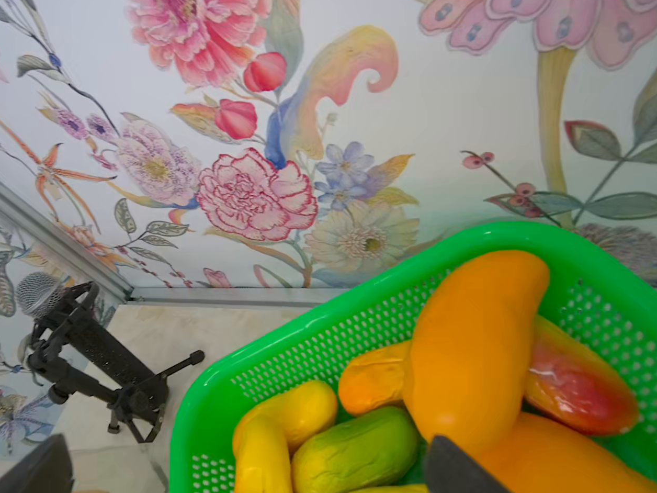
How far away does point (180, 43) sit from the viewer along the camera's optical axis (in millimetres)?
260

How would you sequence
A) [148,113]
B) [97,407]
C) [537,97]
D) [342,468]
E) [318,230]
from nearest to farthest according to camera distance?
[537,97] → [342,468] → [148,113] → [318,230] → [97,407]

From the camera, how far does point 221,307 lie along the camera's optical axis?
0.546m

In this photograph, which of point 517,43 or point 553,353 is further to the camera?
point 553,353

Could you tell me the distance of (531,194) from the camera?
0.327 metres

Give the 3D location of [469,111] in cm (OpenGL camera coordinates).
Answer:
(9.5, 8.8, -27.8)

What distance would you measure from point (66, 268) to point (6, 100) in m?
0.348

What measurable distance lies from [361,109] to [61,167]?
401mm

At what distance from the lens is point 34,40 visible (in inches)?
10.81

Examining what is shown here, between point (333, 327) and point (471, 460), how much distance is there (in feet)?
0.812

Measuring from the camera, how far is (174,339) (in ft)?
1.718

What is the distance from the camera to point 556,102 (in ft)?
0.874

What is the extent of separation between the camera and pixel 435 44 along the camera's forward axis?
246mm

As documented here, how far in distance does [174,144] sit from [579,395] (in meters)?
0.381

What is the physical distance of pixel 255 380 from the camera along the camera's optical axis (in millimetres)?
342

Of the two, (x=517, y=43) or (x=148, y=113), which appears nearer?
(x=517, y=43)

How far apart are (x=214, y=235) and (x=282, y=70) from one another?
246mm

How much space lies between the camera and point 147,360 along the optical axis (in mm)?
519

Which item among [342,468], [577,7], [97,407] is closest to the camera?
[577,7]

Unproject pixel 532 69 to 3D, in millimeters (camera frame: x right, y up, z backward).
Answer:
(120, 100, -252)

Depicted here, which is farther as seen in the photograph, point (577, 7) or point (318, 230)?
point (318, 230)

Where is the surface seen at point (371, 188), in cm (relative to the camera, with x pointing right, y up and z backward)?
(3.5, 5.0, -34.3)

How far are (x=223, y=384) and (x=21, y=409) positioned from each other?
1.581 ft
